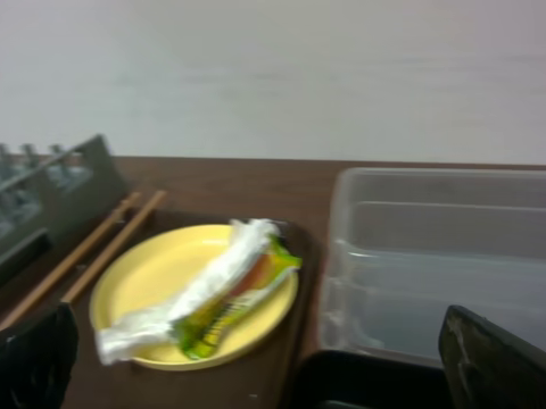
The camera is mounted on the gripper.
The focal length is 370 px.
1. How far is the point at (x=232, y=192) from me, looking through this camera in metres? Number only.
0.539
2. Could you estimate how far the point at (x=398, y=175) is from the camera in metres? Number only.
0.331
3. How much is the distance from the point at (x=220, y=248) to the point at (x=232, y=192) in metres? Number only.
0.149
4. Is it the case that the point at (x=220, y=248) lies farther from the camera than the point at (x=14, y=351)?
yes
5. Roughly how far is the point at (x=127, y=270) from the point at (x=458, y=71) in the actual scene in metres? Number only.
0.499
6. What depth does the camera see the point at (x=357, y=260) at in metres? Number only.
0.379
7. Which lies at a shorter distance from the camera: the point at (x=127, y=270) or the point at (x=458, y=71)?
point at (x=127, y=270)
